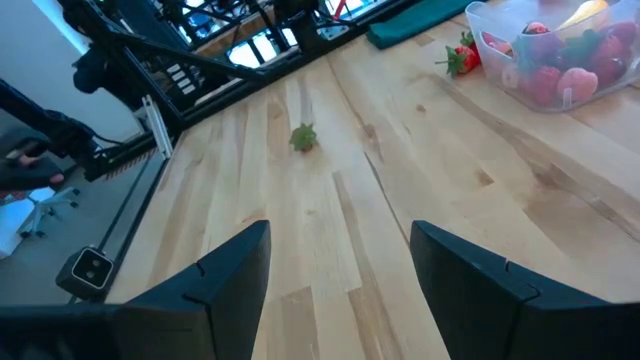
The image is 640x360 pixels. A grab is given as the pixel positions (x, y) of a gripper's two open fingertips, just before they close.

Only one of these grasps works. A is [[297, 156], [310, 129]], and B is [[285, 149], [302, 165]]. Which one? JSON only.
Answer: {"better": "A", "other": "misses"}

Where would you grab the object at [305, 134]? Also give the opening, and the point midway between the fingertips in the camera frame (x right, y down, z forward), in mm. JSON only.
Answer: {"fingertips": [[297, 157], [320, 125]], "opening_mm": 67, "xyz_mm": [-15, -54, 444]}

